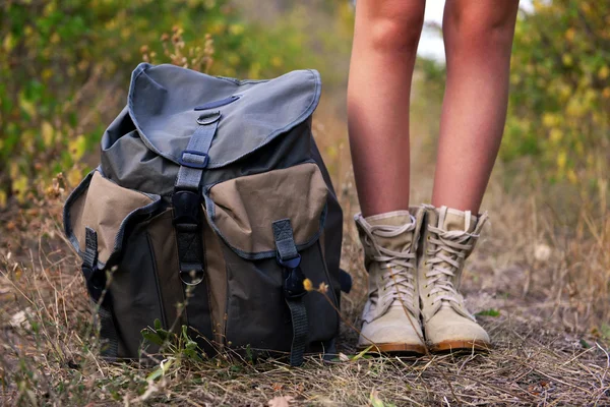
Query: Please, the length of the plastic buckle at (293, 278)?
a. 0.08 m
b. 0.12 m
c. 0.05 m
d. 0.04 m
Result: c.
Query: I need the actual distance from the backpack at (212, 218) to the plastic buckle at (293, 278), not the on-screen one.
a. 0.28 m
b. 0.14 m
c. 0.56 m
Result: b.
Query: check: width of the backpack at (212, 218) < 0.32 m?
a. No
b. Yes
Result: a.
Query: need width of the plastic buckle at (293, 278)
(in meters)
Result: 0.03 m
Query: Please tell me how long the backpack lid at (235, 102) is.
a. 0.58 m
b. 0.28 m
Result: b.
